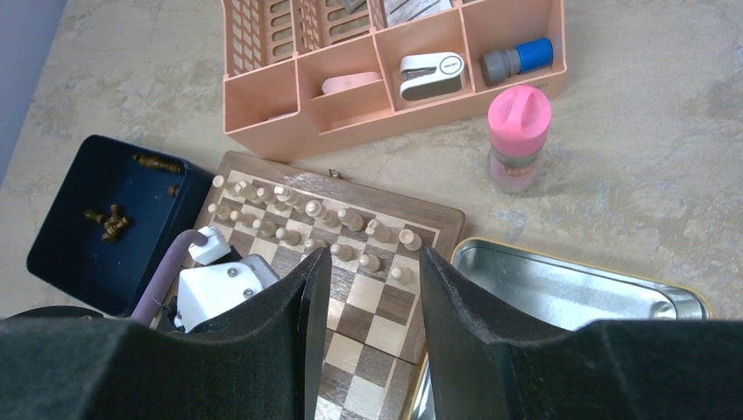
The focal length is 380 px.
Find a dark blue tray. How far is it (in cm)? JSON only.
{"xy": [99, 270], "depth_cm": 48.8}
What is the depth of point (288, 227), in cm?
39.9
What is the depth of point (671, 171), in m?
0.333
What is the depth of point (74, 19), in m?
0.641
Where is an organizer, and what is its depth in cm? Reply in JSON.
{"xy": [298, 43], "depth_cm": 38.2}
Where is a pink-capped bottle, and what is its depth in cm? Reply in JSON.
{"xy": [520, 113], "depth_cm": 24.7}
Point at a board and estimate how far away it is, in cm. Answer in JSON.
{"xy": [375, 337], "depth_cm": 34.5}
